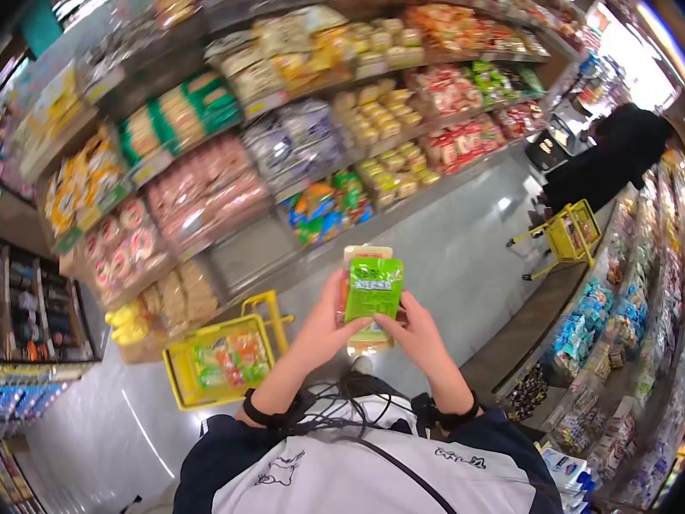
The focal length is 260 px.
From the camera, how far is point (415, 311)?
32.0 cm

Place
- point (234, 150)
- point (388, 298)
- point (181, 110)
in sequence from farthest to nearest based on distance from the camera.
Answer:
1. point (234, 150)
2. point (181, 110)
3. point (388, 298)

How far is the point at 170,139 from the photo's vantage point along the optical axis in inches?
17.97

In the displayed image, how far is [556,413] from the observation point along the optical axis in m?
0.555

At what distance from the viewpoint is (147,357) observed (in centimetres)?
84.9

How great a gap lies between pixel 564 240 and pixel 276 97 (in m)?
1.566

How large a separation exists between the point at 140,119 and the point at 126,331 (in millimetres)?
667

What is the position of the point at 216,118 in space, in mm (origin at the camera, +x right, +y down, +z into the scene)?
(-272, -308, 473)

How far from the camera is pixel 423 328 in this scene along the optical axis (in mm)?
314

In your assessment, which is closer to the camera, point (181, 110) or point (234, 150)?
point (181, 110)

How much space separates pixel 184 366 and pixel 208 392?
0.603ft

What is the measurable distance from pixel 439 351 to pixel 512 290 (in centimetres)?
153.3

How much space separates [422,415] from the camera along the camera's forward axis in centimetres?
36.2

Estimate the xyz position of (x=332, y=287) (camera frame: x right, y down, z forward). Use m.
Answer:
(-0.012, 0.038, 0.322)

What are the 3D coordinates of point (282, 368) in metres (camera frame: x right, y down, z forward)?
(-0.074, 0.137, 0.300)

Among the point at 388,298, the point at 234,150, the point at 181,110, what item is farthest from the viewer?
the point at 234,150

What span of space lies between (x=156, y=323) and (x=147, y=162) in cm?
62.9

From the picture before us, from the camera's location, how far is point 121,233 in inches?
20.83

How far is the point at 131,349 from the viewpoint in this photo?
802 mm

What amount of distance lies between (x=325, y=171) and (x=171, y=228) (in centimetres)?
43.9

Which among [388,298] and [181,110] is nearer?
[388,298]

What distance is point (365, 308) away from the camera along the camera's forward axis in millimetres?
334
